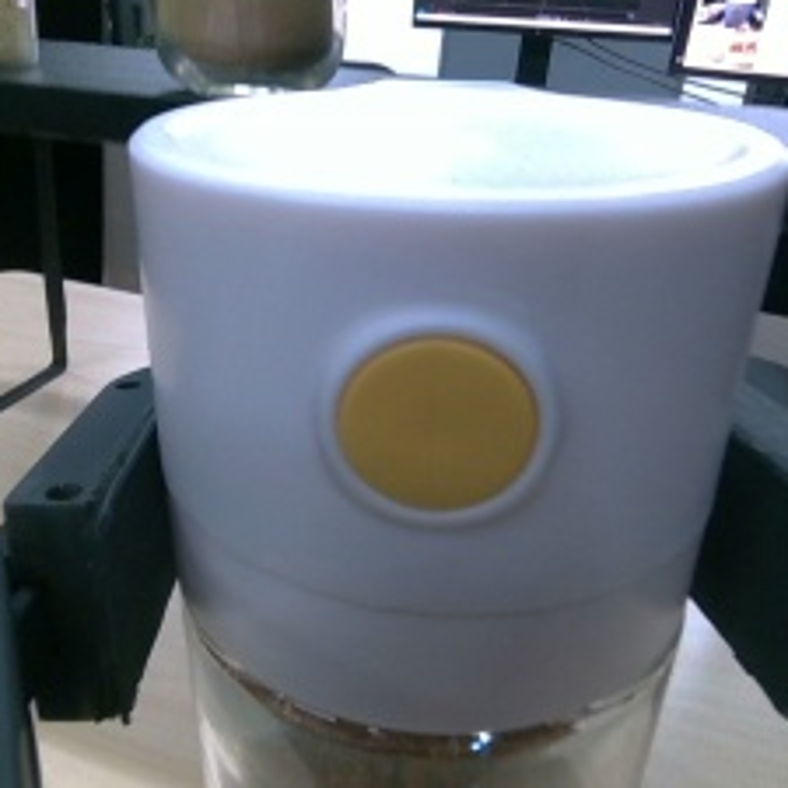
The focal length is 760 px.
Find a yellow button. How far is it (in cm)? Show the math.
Location: (439, 411)
Opposite edges: (337, 423), (537, 423)
Apparent size = 537 - 337 = 200 px
Actual size ≈ 1.5 cm
Depth = focal length * actual size / apparent size = 760 * 1.5 / 200 = 5.7 cm
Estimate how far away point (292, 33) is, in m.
0.22
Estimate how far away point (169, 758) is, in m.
0.27
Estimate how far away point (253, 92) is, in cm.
22.9
